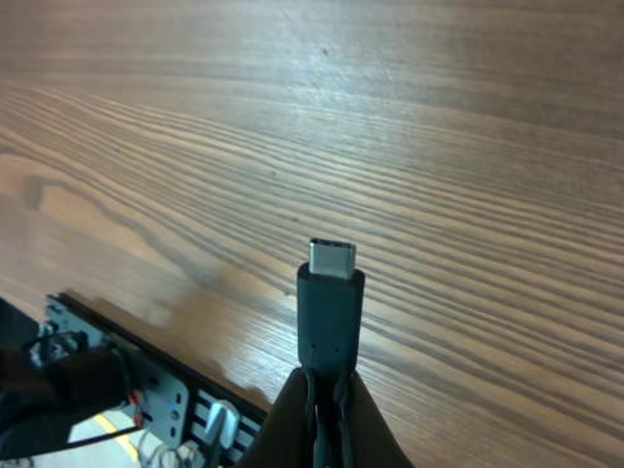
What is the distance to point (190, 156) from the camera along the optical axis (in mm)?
393

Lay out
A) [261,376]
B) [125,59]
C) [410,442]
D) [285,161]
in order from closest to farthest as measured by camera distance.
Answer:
[410,442]
[285,161]
[261,376]
[125,59]

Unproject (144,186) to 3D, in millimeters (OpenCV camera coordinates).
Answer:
(-167, -48, 427)

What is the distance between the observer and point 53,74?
497mm

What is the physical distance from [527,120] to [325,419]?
23.5cm

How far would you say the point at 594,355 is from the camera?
0.787 feet

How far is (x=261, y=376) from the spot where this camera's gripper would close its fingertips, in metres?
0.29

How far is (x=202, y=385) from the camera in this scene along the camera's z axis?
38.5 cm

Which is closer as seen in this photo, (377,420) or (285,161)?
(377,420)

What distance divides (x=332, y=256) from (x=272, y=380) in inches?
11.83

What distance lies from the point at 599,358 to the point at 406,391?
4.91 inches

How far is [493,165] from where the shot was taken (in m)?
0.26

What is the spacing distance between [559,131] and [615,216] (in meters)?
0.06

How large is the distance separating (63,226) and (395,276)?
0.41 meters

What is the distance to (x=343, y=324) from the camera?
0.288 feet

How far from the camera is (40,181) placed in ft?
1.71

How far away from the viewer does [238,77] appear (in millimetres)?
360

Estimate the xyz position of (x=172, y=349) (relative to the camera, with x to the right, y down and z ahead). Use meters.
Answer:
(-0.138, 0.114, 0.421)

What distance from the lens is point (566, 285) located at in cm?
24.5

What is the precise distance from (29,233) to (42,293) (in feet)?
0.26

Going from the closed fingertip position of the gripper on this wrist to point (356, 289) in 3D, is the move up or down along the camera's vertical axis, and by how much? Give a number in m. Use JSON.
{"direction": "up", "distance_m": 0.023}

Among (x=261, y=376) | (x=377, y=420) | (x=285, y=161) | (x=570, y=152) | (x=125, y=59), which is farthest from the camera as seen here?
(x=125, y=59)

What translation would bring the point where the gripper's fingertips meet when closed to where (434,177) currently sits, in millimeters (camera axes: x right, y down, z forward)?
(80, -73, 186)

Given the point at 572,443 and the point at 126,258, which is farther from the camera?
the point at 126,258

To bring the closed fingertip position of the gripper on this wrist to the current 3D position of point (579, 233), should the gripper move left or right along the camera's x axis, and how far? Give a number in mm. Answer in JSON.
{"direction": "right", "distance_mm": 154}

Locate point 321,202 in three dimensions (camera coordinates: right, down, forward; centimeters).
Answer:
(0.8, -2.5, 32.6)

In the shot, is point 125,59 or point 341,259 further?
point 125,59
